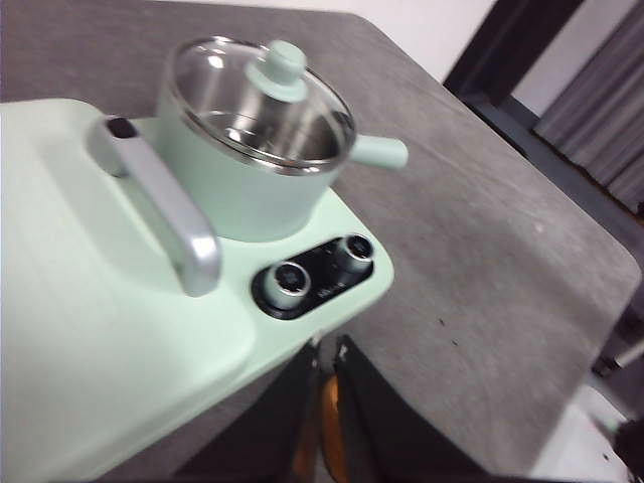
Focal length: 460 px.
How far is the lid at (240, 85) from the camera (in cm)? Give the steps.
Real size ≈ 15.2 cm
Endpoints: (182, 46), (345, 155)
Size in the image = √((345 − 182)² + (155 − 46)²) = 196 px
Distance from the camera = focal length × real size ÷ size in the image = 460 × 15.2 ÷ 196 = 35.7 cm
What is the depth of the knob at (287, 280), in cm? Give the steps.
Real size ≈ 3.7 cm
Endpoints: (287, 262), (287, 309)
Size in the image = 309 − 262 = 47 px
Distance from the camera = focal length × real size ÷ size in the image = 460 × 3.7 ÷ 47 = 36.2 cm
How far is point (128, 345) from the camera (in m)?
0.25
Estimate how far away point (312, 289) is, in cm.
37.3
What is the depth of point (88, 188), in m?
0.31
